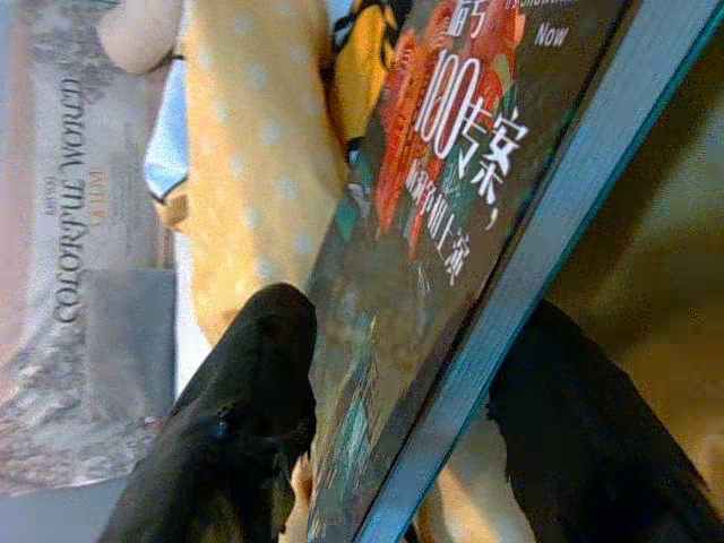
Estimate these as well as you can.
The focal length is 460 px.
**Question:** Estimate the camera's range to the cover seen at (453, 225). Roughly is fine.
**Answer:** ~3 inches

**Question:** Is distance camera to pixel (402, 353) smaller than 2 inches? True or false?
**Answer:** false

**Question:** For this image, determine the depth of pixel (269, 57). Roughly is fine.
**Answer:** ~9 inches

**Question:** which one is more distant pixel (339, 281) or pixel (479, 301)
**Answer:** pixel (339, 281)

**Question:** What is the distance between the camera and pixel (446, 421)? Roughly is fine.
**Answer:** ~3 inches

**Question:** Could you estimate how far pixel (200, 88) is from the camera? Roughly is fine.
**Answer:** ~9 inches

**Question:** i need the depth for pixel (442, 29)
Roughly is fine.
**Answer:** ~5 inches

